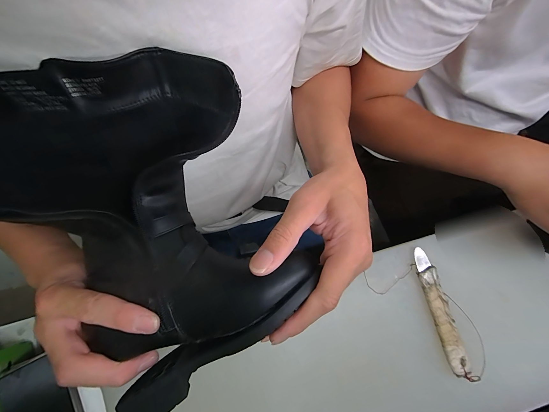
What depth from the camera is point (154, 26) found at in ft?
0.526

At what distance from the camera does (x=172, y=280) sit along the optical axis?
19.6 centimetres

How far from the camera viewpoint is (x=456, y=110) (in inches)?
17.13

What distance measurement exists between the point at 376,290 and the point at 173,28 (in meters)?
0.370

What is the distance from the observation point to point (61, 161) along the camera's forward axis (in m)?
0.209

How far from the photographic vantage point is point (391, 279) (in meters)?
0.351

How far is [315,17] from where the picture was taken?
23.4 cm

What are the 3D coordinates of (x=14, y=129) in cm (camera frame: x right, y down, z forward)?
(-20.3, -6.0, 18.9)

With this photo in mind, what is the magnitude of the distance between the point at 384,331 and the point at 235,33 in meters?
0.379

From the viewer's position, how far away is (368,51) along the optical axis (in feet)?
1.063

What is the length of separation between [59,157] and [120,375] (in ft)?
0.609

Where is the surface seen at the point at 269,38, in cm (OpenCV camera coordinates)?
(-0.4, -13.9, 20.1)

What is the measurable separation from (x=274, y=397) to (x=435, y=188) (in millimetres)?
576

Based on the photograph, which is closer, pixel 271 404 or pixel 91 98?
pixel 91 98

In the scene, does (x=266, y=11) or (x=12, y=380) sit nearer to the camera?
(x=266, y=11)

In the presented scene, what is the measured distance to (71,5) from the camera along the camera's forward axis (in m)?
0.139

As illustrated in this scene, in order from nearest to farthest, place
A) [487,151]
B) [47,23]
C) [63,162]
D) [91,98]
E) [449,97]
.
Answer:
[47,23], [91,98], [63,162], [487,151], [449,97]

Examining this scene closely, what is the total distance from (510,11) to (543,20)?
0.057 m

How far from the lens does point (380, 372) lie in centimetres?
31.5

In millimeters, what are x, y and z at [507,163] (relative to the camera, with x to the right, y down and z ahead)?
(273, -50, 285)

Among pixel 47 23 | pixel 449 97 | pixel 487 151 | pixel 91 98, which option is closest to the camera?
pixel 47 23

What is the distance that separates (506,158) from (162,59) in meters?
0.373
